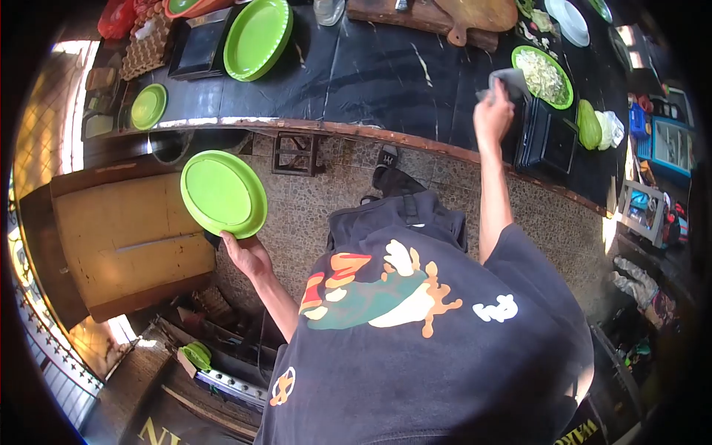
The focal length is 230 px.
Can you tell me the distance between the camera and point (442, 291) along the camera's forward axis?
0.235 meters

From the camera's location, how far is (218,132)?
1273 mm

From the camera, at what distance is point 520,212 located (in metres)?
1.317

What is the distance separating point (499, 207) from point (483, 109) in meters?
0.188

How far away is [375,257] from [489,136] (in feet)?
0.982

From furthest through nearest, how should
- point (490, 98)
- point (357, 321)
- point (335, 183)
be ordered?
point (335, 183), point (490, 98), point (357, 321)

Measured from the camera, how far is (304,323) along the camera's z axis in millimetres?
288

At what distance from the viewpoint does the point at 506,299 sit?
19.3 centimetres

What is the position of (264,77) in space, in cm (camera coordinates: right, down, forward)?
(-22.8, -35.1, 44.3)

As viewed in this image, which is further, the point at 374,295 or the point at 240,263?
the point at 240,263

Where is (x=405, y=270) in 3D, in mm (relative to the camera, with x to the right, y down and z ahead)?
(64, 67, 303)

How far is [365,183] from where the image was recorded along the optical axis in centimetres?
134.9

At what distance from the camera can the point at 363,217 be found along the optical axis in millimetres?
469

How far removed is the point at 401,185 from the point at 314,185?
0.859 m

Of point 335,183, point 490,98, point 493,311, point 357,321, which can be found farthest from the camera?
point 335,183

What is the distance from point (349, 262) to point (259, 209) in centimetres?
20.9

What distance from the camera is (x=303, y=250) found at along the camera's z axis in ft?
5.016

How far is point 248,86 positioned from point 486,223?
2.034 feet

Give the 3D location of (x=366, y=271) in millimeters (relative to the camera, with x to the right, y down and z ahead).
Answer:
(12, 73, 325)

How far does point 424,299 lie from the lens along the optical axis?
231 millimetres

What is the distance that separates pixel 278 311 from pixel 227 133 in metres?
1.363

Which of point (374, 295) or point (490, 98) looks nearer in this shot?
point (374, 295)

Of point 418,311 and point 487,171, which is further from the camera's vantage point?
point 487,171
